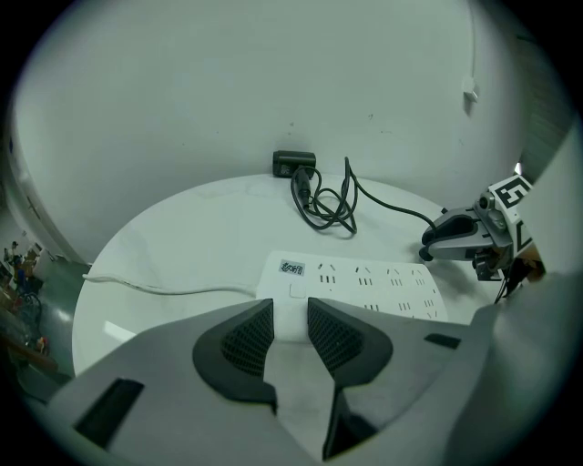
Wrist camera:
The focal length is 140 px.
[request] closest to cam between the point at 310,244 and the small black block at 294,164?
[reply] the point at 310,244
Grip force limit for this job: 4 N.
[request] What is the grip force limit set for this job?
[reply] 4 N
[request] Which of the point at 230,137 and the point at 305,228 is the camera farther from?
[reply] That would be the point at 230,137.
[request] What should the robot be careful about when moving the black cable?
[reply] Avoid snagging or pulling its loops
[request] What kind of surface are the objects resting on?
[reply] They are on a white table with a rounded edge, next to a pale wall.
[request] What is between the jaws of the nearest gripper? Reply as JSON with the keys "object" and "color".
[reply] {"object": "end of a power strip", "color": "white"}
